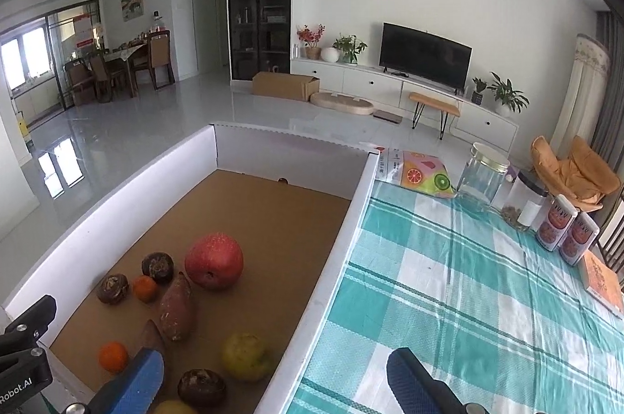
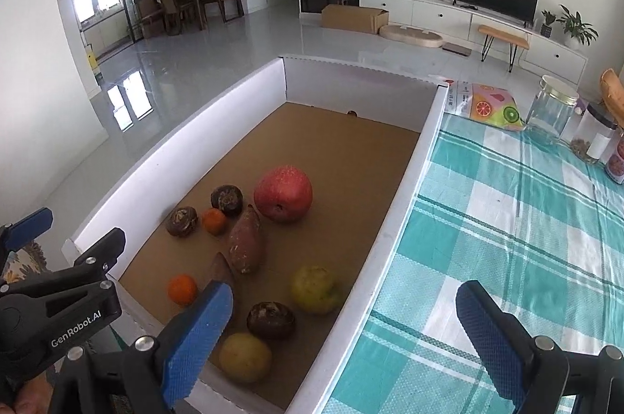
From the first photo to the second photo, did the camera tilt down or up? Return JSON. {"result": "down"}
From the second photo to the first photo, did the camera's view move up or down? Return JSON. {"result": "up"}
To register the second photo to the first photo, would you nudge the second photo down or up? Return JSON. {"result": "down"}
